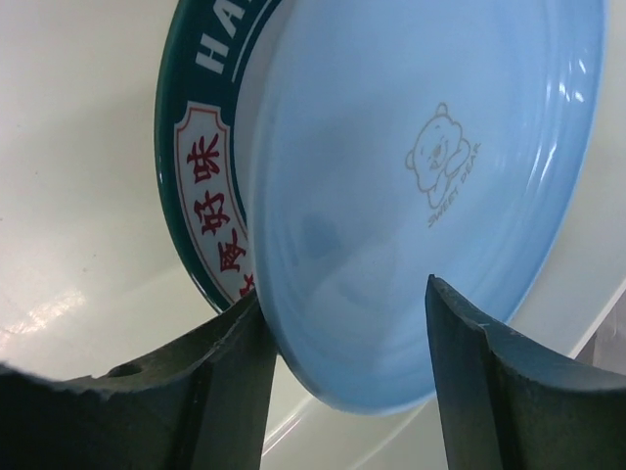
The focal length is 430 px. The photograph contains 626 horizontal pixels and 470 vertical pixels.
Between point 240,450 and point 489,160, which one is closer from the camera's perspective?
point 240,450

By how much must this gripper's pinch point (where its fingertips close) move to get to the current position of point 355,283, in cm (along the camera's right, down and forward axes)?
(0.0, -0.2, 0.0)

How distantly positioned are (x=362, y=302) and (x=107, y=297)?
0.088 m

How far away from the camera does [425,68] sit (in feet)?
0.463

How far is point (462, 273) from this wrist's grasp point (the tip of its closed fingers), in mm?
71

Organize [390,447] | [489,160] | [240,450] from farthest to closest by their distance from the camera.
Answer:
[390,447] → [489,160] → [240,450]

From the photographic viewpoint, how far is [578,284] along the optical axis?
0.686ft

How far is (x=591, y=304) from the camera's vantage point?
201 mm

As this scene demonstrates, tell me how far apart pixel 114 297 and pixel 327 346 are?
76mm

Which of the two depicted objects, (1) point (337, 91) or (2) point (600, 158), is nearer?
(1) point (337, 91)

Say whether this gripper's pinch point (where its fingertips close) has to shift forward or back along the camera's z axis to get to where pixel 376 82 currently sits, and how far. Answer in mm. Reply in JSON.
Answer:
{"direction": "back", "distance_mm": 18}

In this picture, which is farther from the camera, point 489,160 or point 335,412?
point 335,412

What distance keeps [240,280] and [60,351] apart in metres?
0.063

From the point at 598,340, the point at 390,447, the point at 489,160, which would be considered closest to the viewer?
the point at 489,160

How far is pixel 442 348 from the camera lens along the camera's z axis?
0.115 meters

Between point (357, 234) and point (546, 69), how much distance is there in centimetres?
11.7

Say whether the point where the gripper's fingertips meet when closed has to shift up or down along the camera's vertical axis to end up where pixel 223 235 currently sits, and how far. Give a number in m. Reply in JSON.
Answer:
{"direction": "up", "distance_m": 0.019}

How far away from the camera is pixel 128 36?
0.120 metres

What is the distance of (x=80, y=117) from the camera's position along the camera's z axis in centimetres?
12.6

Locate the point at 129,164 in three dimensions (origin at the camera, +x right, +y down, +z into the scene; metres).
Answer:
(-0.057, -0.022, 0.139)

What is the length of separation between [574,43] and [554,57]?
0.010 meters

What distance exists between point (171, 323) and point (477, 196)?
0.139 m

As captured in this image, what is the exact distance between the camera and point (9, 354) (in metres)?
0.145

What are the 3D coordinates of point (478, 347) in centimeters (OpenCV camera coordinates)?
(3.4, 2.3, 8.3)

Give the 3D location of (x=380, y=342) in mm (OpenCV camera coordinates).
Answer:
(26, 41, 161)

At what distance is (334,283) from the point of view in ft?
0.464

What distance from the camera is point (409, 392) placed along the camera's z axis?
0.556 ft
